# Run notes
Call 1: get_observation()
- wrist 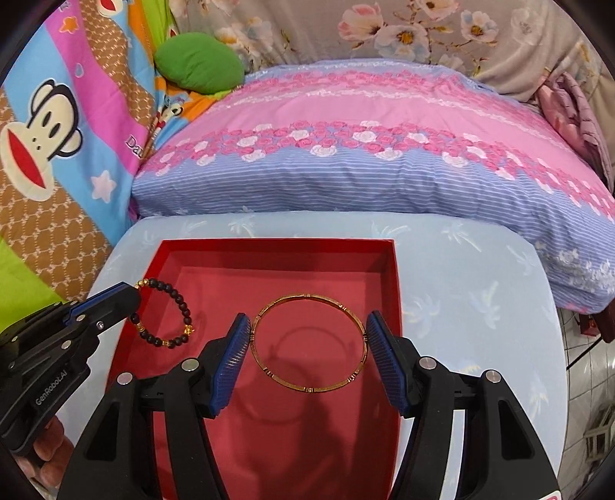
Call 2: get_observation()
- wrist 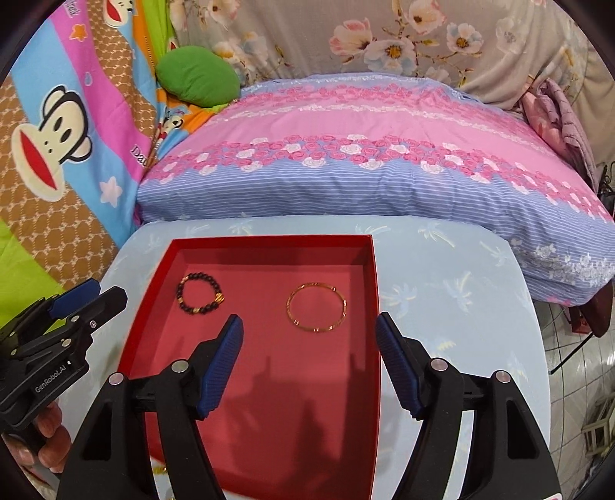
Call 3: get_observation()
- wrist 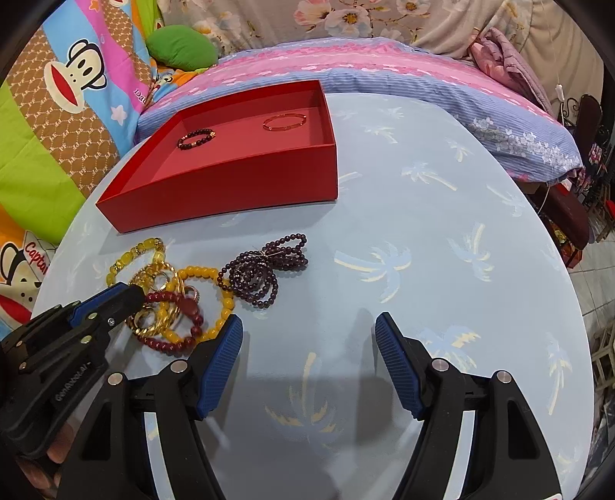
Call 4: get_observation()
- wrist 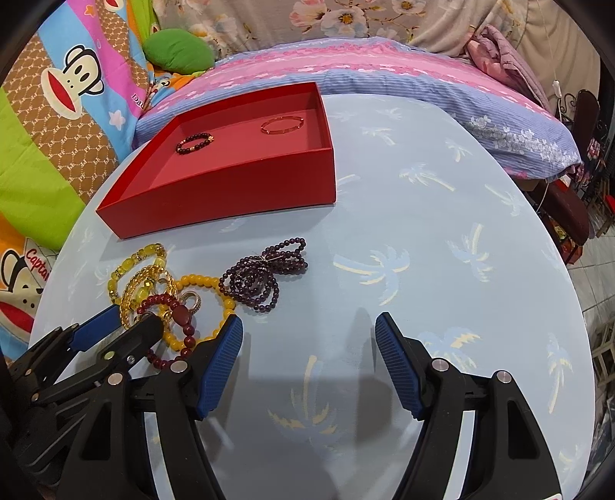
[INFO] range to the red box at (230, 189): 0.168 m.
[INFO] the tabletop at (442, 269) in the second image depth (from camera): 0.245 m.
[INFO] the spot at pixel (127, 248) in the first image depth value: 0.312 m.
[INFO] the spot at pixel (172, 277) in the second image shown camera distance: 0.263 m.
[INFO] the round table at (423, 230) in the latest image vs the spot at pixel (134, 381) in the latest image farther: The round table at (423, 230) in the latest image.
